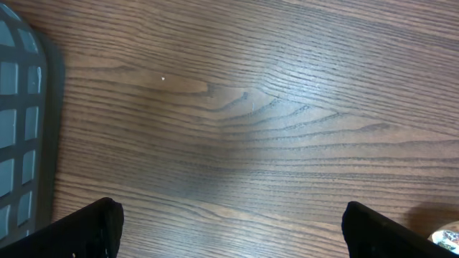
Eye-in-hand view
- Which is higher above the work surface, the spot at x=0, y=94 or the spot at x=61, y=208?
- the spot at x=0, y=94
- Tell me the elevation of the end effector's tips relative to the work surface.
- 14.5 centimetres
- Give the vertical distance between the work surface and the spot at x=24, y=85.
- 6.2 centimetres
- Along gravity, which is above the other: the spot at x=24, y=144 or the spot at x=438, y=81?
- the spot at x=24, y=144
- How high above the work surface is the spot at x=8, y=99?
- 7.6 centimetres
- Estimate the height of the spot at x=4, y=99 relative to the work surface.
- 7.9 centimetres
